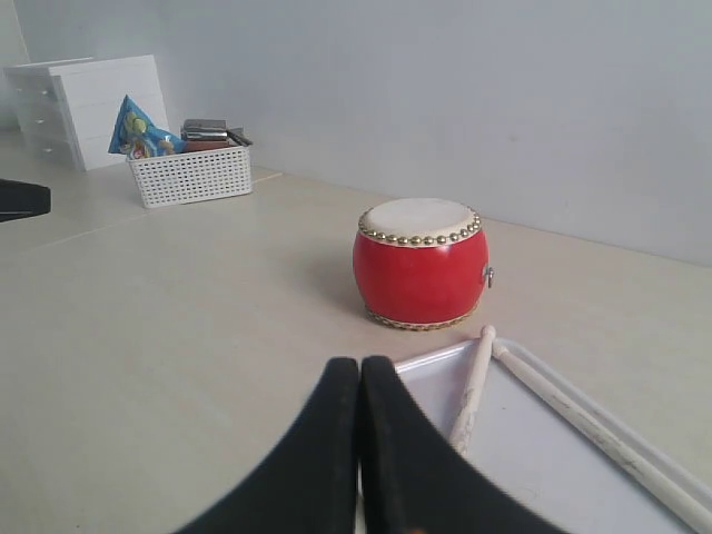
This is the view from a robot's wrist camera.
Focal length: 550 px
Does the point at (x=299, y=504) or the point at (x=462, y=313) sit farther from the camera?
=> The point at (x=462, y=313), it's more distant.
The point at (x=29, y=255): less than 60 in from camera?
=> Yes.
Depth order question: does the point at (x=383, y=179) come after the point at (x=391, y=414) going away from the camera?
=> Yes.
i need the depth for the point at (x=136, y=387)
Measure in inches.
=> Depth: 19.8 in.
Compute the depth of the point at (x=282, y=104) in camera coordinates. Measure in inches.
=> Looks like 43.1 in.
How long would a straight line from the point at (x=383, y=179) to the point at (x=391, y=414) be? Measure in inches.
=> I'd say 34.9 in.
